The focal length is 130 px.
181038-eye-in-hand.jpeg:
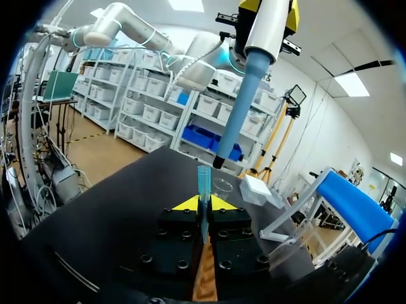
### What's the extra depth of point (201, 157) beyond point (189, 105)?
0.34 m

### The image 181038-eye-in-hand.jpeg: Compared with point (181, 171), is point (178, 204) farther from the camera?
No

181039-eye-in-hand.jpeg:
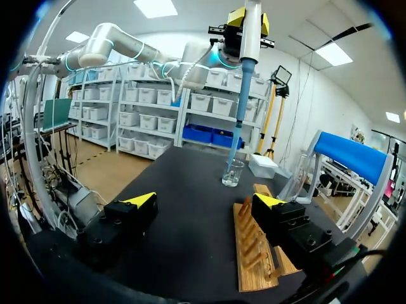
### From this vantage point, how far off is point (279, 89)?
1.76 m

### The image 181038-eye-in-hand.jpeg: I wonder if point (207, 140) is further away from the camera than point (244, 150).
No

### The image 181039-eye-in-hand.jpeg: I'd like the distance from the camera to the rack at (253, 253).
0.18 m

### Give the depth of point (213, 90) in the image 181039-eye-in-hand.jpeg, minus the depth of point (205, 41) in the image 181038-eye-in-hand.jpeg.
1.84 m

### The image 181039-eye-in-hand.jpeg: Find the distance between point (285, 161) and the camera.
2.44 m

